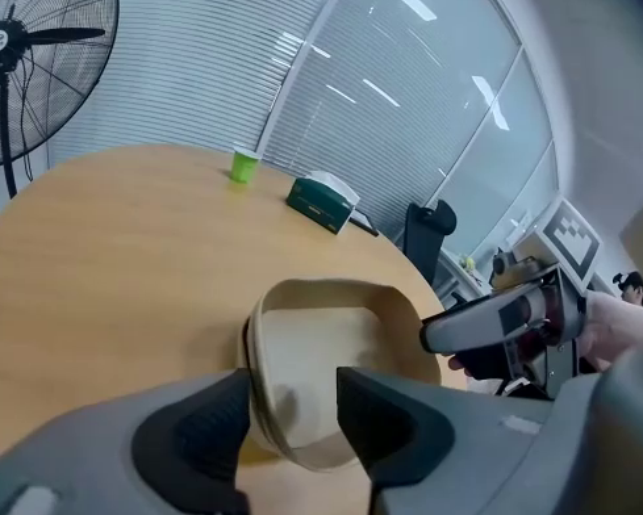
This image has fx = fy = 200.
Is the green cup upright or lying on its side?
The green cup is standing upright.
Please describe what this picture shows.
A gripper's jaws are positioned at a beige container on a rounded wooden table, with a second hand-held gripper at the right, a green cup and a tissue box on the table, and a glass partition with blinds behind.
How far is the containers near x=326, y=336 from where the picture was taken? A rough figure will do.
About 5 in.
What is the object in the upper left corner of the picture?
A black fan
